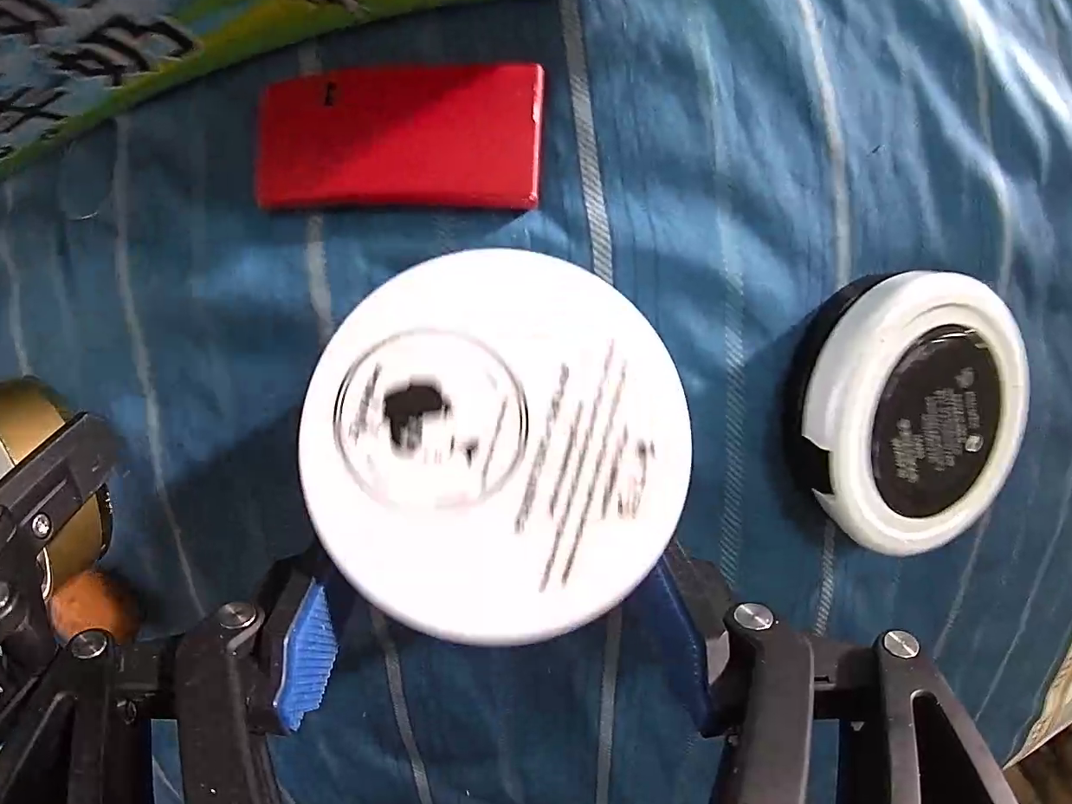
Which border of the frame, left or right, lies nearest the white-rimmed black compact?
right

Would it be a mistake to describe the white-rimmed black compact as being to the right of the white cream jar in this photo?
no

